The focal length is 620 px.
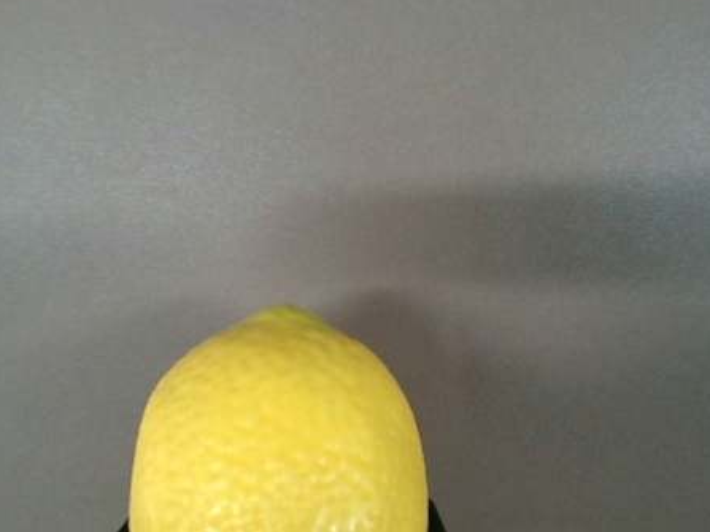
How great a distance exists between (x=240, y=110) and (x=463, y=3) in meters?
0.07

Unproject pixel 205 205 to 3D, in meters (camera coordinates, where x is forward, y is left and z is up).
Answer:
(0.193, 0.047, 0.019)

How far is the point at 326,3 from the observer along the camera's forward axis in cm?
18.7

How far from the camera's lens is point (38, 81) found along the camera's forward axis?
18.9 centimetres

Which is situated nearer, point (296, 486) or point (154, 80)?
point (296, 486)

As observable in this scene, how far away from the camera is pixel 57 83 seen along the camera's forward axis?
0.19 m

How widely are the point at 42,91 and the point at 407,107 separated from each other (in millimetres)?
113

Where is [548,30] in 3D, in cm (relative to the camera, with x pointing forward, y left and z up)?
(18.7, -5.6, 6.8)

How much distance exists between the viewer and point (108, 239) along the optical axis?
194 mm

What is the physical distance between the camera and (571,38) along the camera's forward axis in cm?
18.7

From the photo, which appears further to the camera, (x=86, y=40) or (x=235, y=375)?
(x=86, y=40)

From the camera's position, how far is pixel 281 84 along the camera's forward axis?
189mm

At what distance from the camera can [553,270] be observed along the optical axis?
19.4cm

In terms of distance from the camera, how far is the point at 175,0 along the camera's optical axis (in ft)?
0.61

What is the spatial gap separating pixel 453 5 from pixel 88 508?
0.659ft

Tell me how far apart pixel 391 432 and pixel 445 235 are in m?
0.09

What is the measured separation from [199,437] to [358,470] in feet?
0.09

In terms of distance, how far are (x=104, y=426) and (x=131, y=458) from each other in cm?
1.4

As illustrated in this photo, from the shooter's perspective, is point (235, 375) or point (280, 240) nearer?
point (235, 375)

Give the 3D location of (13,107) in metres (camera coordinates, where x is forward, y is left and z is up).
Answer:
(0.190, 0.107, 0.049)

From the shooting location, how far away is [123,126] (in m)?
0.19
